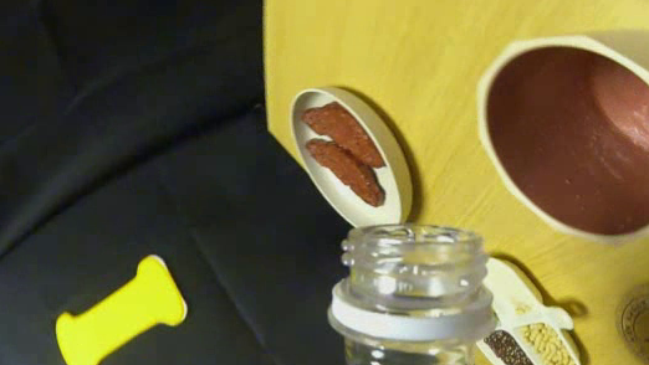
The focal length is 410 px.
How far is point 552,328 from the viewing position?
319mm

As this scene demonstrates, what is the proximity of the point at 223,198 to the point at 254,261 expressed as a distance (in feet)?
0.656

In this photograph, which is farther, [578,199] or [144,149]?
[144,149]

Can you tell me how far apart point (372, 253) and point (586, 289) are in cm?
29.3

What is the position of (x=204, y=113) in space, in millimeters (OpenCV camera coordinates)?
(-286, -203, 943)

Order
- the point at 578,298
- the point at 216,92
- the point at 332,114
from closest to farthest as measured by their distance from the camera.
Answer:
the point at 578,298 → the point at 332,114 → the point at 216,92

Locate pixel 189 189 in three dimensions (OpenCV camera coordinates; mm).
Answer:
(-309, 2, 911)

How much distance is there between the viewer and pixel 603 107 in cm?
17.5

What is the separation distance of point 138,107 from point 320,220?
20.45 inches

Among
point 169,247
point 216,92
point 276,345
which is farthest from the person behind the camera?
point 216,92

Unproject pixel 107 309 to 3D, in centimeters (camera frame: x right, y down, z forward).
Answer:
(-45.6, 25.2, 71.6)

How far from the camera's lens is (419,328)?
7.0cm

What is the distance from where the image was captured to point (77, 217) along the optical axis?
0.875 m

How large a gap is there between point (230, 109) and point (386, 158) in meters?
0.675

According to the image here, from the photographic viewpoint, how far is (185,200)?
2.922 ft

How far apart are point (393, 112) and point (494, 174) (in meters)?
0.126

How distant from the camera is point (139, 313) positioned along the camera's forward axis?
0.707 metres

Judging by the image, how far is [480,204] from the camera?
1.148ft

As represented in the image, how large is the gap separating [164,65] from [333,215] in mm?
561

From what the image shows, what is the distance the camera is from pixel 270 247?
2.585 feet

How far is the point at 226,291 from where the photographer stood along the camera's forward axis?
28.62 inches

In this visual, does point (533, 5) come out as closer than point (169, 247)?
Yes
